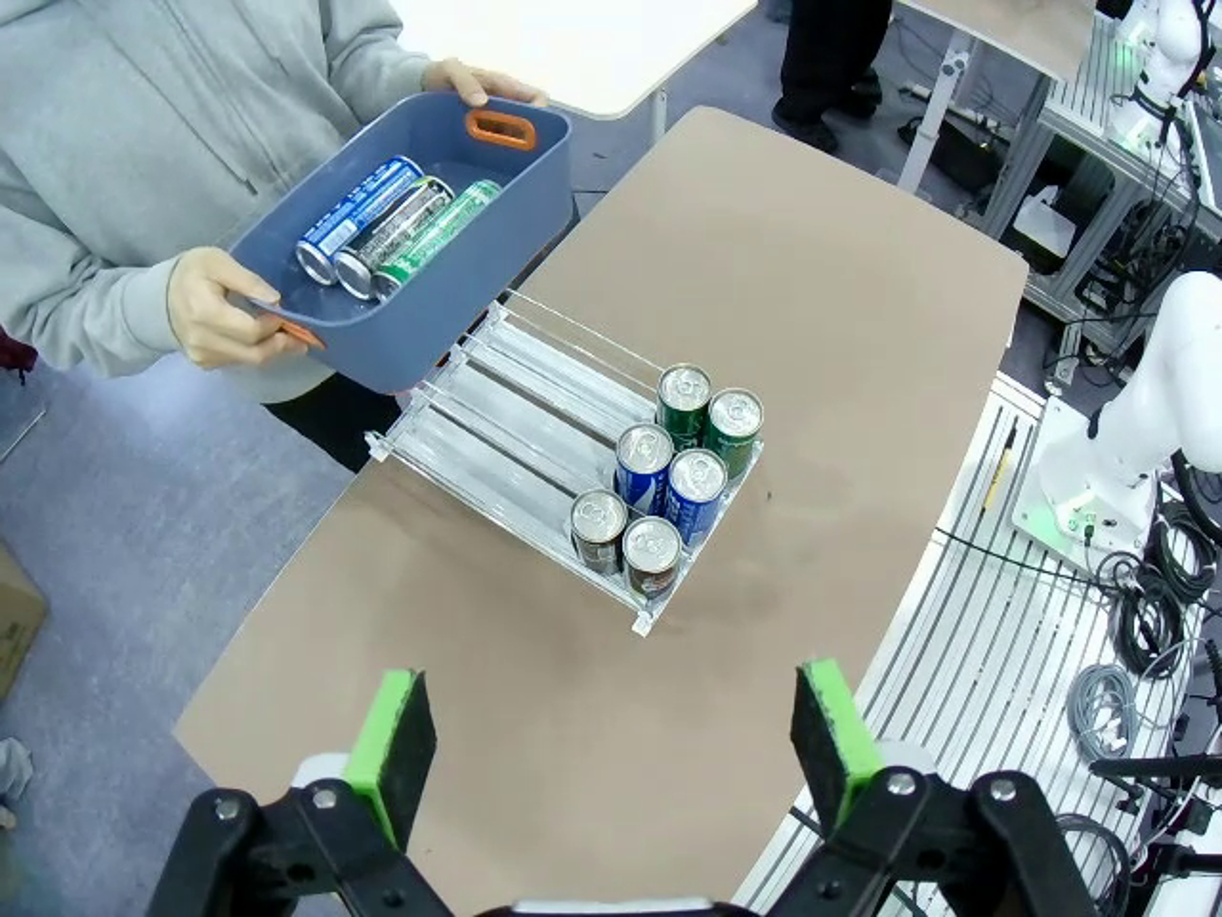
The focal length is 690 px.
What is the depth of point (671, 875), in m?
0.586
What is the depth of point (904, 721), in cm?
76.5
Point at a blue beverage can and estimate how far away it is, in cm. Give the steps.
Location: (642, 449)
Endpoints: (617, 469), (667, 469)
Apparent size = 667 − 617 = 50 px
Real size ≈ 4.4 cm
Depth = focal length × real size / apparent size = 690 × 4.4 / 50 = 60.7 cm
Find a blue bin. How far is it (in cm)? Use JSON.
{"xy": [384, 344], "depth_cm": 51.3}
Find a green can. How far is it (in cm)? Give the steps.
Location: (736, 411)
Endpoints: (709, 424), (754, 439)
Apparent size = √((754 − 709)² + (439 − 424)²) = 47 px
Real size ≈ 4.4 cm
Depth = focal length × real size / apparent size = 690 × 4.4 / 47 = 64.6 cm
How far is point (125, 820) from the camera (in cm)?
132.2
